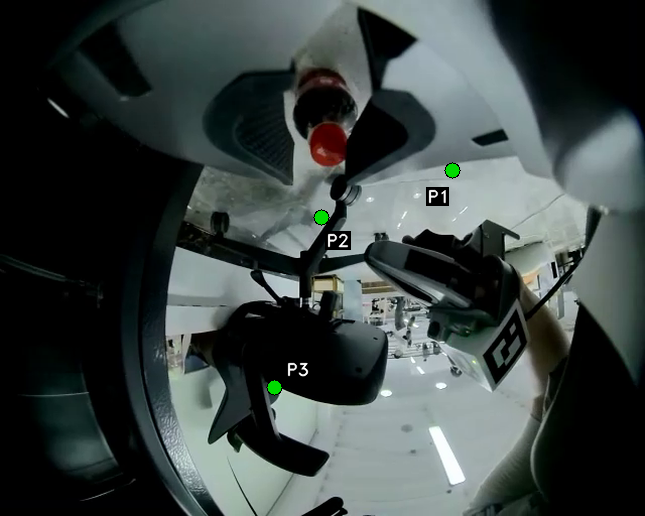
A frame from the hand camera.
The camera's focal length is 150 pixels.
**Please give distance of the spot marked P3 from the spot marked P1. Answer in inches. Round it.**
48

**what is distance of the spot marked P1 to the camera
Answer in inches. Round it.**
10

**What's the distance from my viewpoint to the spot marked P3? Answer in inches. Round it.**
29

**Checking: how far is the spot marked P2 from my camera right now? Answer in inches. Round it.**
20

